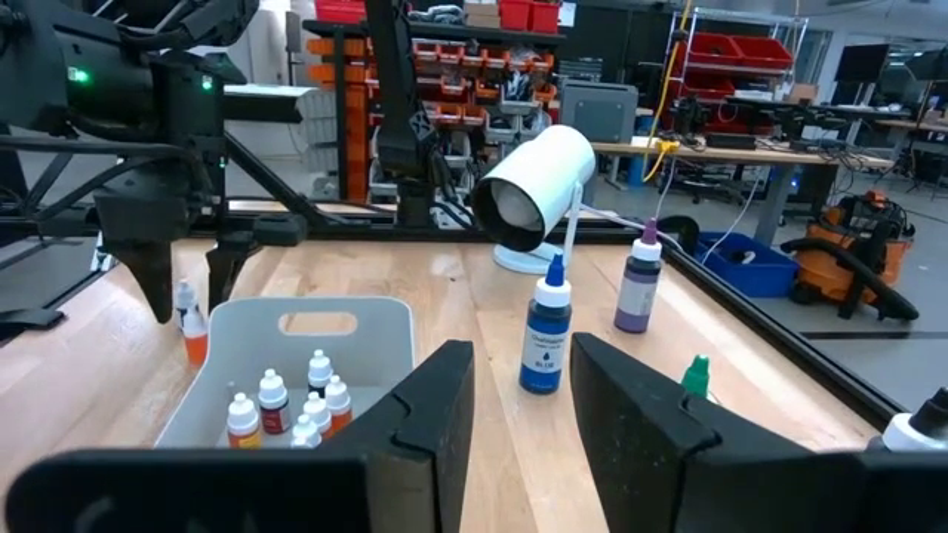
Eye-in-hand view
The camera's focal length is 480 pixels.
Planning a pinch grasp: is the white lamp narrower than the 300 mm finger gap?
yes
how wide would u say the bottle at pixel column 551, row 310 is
30 mm
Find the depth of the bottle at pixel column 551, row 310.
355 mm
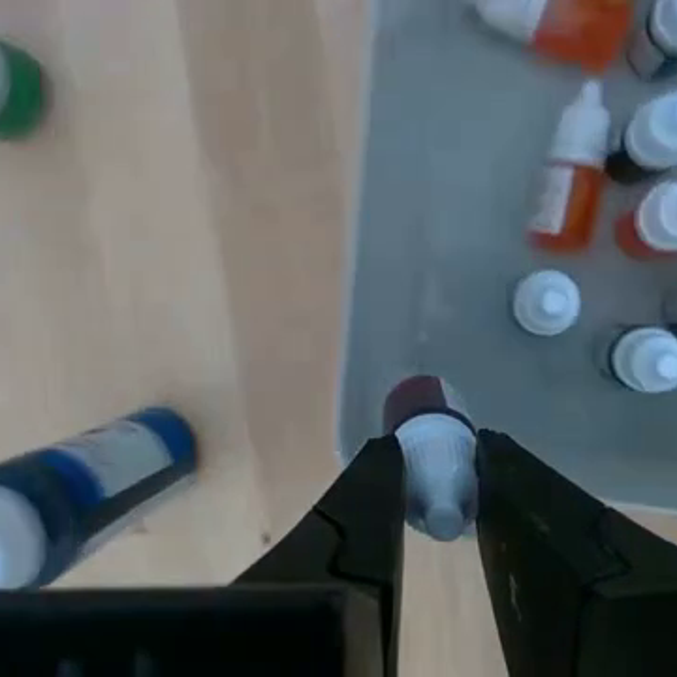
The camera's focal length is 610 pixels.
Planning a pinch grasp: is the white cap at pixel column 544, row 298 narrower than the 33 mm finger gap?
yes
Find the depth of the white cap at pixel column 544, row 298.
193 mm
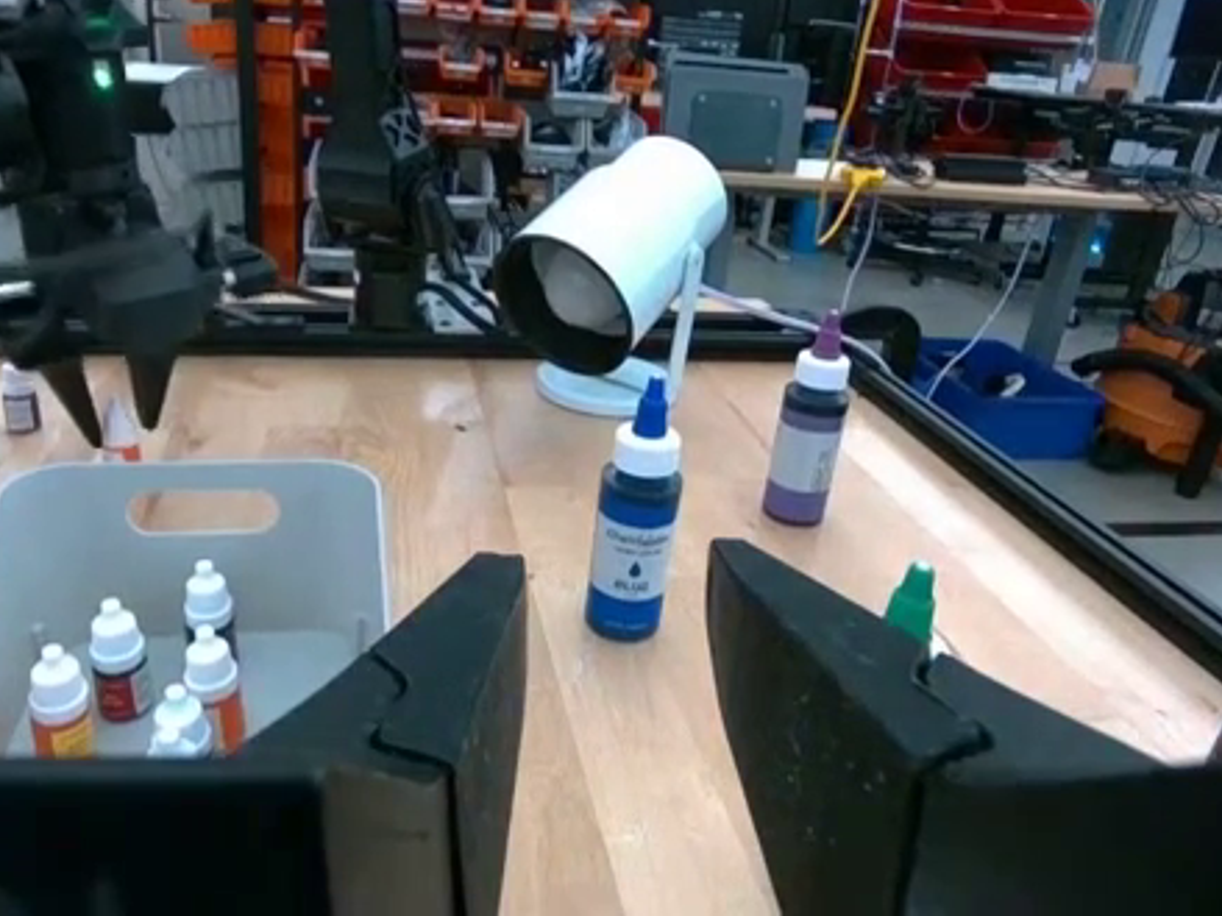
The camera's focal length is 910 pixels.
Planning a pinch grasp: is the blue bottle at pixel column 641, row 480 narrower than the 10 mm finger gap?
no
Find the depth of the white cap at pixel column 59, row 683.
288 mm
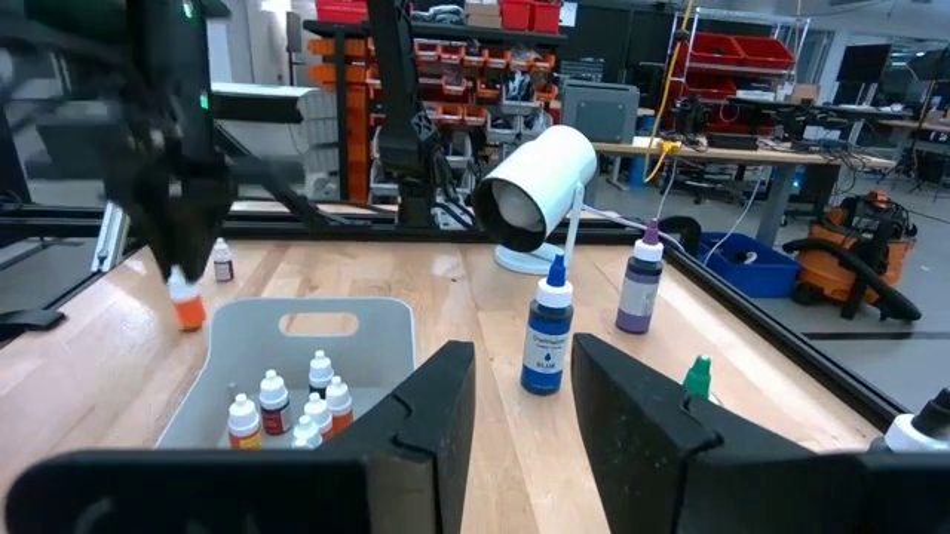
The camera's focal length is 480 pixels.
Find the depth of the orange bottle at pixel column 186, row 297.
411 mm
